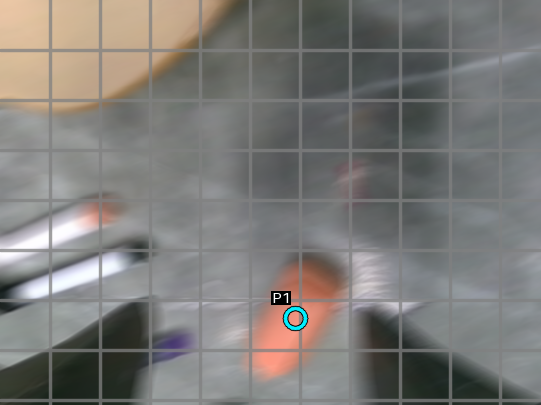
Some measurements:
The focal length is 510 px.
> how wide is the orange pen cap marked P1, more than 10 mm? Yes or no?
Yes
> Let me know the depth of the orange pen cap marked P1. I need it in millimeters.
187
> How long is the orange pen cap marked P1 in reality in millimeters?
48
